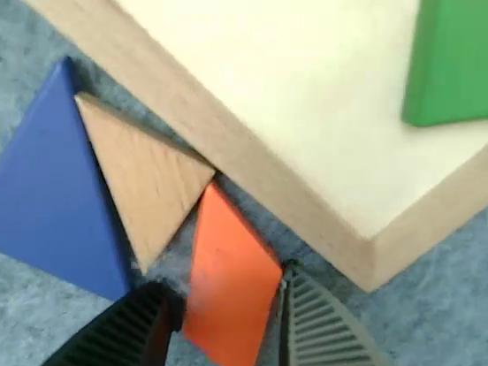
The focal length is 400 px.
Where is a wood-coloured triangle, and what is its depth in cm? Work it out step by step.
Pixel: (144, 181)
Edge pixels: (107, 185), (190, 152)
Apparent size = √((190 - 107)² + (185 - 152)²) = 89 px
Actual size ≈ 2.1 cm
Depth = focal length · actual size / apparent size = 400 · 2.1 / 89 = 9.4 cm
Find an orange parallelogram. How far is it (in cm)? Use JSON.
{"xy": [227, 296], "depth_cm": 11.0}
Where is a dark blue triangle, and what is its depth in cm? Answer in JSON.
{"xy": [47, 203], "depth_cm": 9.2}
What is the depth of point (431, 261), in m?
0.12
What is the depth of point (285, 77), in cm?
8.7
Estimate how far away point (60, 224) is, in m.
0.10
